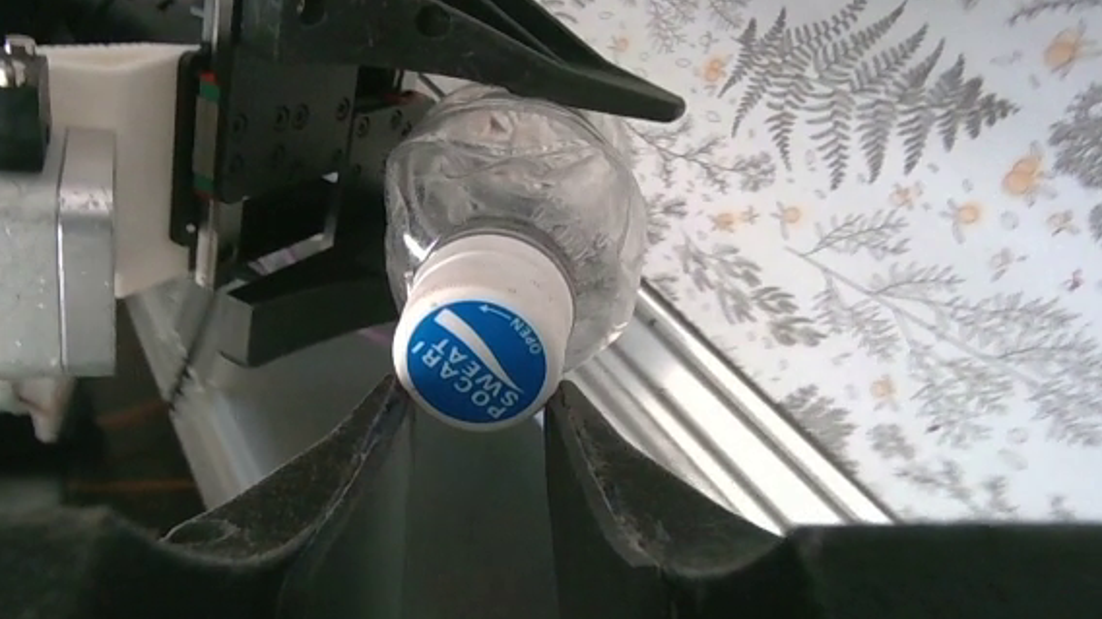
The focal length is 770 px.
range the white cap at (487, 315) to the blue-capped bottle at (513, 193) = 1.7 inches.
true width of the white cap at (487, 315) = 1.1 inches.
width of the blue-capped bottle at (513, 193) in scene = 2.3 inches.
